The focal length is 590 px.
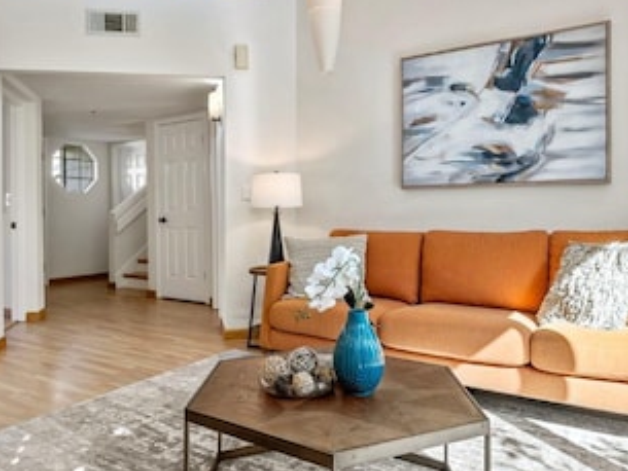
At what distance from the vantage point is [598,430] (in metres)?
2.78

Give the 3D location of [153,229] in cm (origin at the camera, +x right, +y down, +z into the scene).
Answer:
(-178, -7, 639)

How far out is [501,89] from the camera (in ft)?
12.4

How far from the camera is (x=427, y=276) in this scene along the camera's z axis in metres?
3.65

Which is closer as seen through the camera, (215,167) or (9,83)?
(9,83)

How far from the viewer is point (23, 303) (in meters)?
5.09

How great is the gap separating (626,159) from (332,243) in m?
1.73

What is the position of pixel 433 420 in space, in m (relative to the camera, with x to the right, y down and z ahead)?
(0.33, 0.52, 1.74)

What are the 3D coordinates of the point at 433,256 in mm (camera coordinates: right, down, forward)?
(705, 118, 3643)

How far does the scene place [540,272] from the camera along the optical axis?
130 inches

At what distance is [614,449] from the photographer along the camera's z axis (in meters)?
2.57

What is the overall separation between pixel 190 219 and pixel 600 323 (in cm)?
425

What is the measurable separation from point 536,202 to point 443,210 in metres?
0.59

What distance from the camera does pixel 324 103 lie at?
4573 millimetres

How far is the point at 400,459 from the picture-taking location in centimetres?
237

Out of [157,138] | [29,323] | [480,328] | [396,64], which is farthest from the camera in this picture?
[157,138]

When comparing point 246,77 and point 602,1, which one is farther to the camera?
point 246,77

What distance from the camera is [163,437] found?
2579mm

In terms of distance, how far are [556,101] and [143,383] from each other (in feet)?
9.62

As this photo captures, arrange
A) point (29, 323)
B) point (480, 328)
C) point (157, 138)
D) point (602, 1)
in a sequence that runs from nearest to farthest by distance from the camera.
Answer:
point (480, 328), point (602, 1), point (29, 323), point (157, 138)

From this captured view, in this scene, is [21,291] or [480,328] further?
[21,291]

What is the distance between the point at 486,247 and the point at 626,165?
35.4 inches

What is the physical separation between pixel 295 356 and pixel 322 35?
1.34 metres
